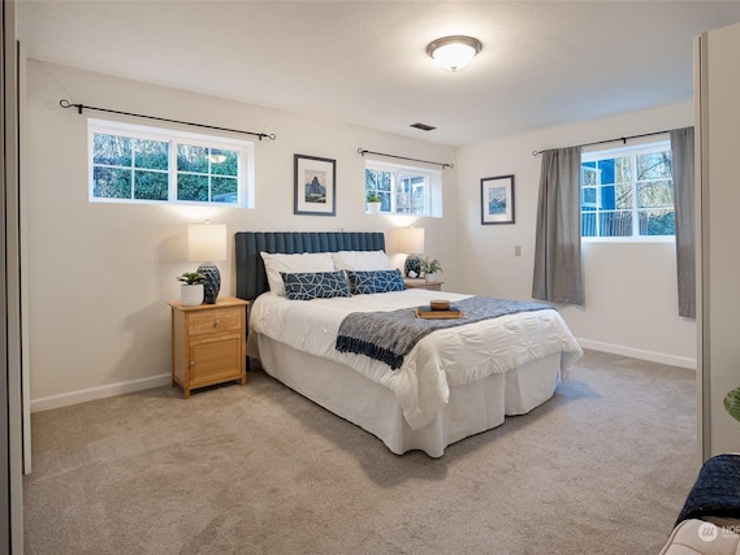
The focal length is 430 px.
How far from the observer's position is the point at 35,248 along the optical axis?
3.03m

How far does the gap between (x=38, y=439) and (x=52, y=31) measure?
2485 mm

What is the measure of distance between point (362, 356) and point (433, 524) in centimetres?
101

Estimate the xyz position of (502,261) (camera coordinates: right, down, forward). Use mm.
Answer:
(1691, -200, 5396)

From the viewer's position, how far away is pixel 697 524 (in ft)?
3.55

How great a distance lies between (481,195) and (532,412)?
10.9 ft

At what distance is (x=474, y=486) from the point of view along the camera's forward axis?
2.05 metres

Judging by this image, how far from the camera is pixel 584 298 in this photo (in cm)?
463

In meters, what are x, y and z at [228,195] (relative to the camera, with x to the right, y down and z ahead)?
(-1.34, -0.78, 4.07)

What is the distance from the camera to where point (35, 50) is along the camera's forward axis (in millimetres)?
2893

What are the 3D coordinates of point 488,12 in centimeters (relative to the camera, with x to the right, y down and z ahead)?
(67, -149, 239)

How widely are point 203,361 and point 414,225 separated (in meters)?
3.04

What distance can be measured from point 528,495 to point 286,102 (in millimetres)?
3583

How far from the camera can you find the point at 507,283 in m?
5.34

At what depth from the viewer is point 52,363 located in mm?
3141

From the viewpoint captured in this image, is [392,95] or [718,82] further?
[392,95]

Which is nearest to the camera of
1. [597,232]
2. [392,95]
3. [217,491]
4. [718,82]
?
[718,82]

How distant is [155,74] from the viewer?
3309mm

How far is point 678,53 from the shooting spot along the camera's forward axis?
9.55 ft

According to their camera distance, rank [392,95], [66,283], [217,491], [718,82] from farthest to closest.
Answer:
[392,95] → [66,283] → [217,491] → [718,82]

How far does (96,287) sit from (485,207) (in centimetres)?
435

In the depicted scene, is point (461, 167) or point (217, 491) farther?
point (461, 167)

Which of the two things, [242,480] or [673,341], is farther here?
[673,341]
